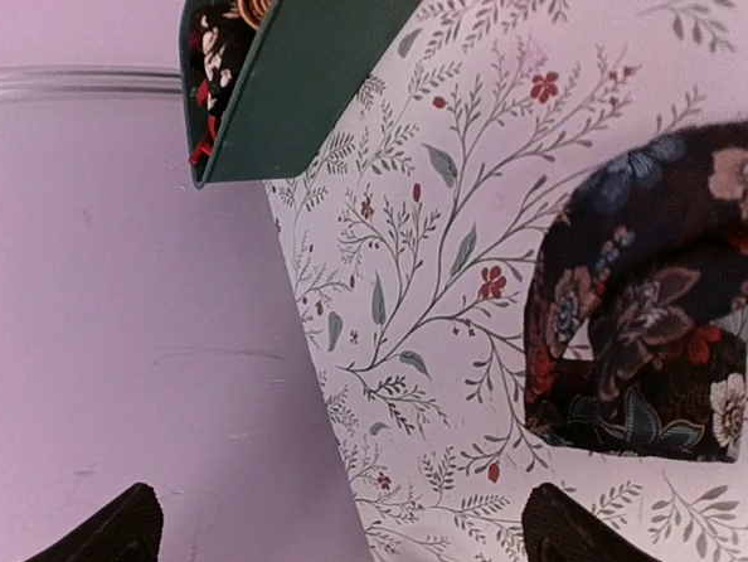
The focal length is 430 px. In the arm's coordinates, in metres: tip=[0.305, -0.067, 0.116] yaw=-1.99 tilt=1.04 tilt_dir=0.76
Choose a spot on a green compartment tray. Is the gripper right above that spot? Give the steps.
Green compartment tray: pixel (315, 49)
Spot straight below the gripper: (577, 407)
Gap right in the picture ≈ -0.123 m
Gap up in the picture ≈ 0.174 m
Picture right, in the arm's axes = (cos(yaw), sin(yaw)) = (cos(-1.99), sin(-1.99)) = (-0.407, -0.913)
Picture up, in the arm's axes = (-sin(yaw), cos(yaw)) = (0.913, -0.407)
Move = gap right * picture right + gap up * picture up = -0.123 * (-0.407, -0.913) + 0.174 * (0.913, -0.407) = (0.209, 0.041) m
New position = tip + move = (0.305, -0.067) + (0.209, 0.041) = (0.514, -0.026) m
Length of the move = sqrt(0.209^2 + 0.041^2) = 0.213 m
Lined up (within 0.02 m)? 0.213 >= 0.02, so no
